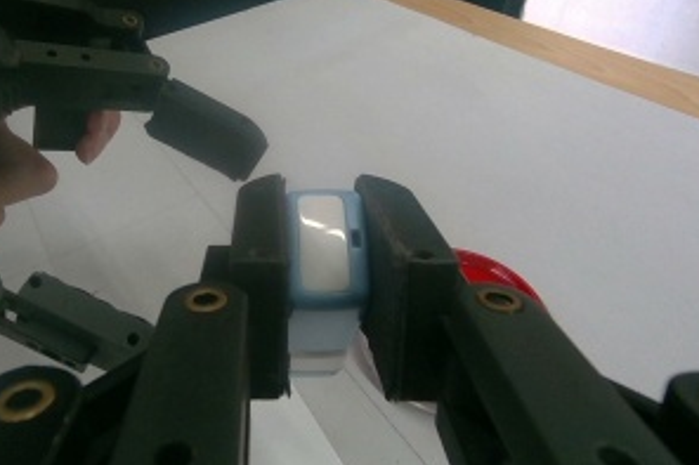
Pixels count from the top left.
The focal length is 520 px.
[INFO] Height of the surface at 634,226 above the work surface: 0 cm.
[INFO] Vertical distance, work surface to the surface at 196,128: 11 cm.
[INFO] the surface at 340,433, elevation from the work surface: 0 cm.
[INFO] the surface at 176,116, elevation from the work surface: 11 cm.
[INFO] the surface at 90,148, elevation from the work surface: 10 cm.
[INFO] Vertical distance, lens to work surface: 20 cm.
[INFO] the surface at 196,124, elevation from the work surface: 11 cm.
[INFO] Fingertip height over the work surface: 12 cm.
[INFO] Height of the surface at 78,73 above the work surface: 13 cm.
